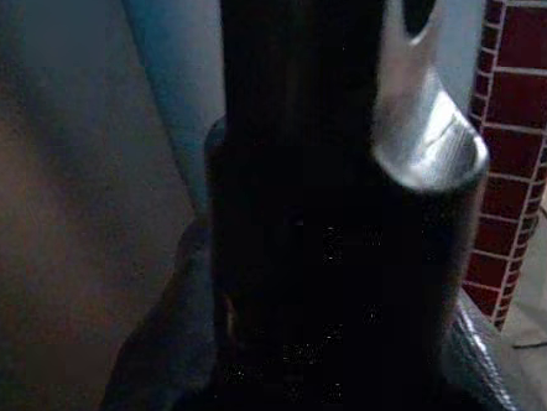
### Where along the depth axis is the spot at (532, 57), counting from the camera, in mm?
370 millimetres.

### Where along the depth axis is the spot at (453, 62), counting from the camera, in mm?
404 millimetres.

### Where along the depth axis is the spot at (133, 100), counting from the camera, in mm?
444 millimetres.

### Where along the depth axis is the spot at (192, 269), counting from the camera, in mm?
73 millimetres.

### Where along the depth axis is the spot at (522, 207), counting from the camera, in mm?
451 millimetres.

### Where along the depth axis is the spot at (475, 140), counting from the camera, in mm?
64 millimetres.

